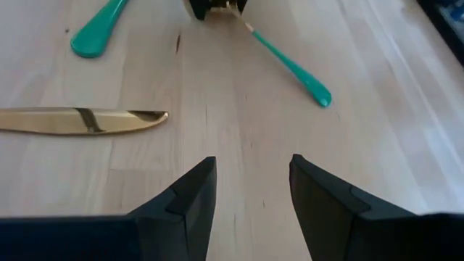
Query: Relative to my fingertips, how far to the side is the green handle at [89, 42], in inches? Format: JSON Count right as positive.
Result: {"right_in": -4.7}
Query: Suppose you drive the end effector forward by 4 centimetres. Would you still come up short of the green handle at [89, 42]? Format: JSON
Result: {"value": true}
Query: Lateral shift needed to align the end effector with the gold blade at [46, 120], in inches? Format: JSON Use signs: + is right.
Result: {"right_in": -5.0}
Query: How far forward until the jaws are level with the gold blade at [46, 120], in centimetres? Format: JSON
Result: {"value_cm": 4.3}
